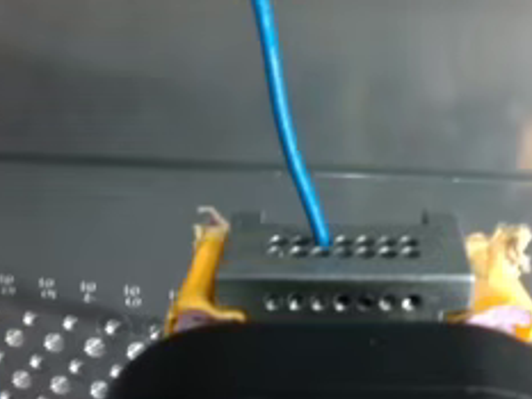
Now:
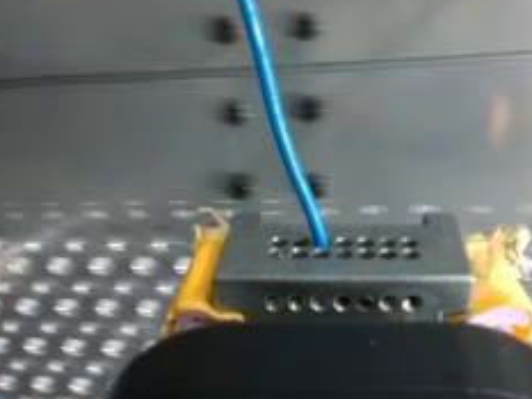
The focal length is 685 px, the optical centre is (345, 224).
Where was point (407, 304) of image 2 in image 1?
moved
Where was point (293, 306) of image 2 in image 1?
moved
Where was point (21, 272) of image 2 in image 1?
hidden
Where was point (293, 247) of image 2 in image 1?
on the gripper
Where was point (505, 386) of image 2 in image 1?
on the gripper
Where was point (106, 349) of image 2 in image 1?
out of view
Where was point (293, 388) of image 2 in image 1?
on the gripper
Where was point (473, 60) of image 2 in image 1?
out of view
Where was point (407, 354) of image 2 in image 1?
on the gripper
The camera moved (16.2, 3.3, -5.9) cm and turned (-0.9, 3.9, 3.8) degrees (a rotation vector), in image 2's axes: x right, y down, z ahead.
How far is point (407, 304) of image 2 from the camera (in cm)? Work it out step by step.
Match in image 1: it moved, so can't triangulate
Depth: about 11.0 cm
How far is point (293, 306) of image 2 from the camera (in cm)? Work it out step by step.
Match in image 1: it moved, so can't triangulate
Depth: about 11.0 cm
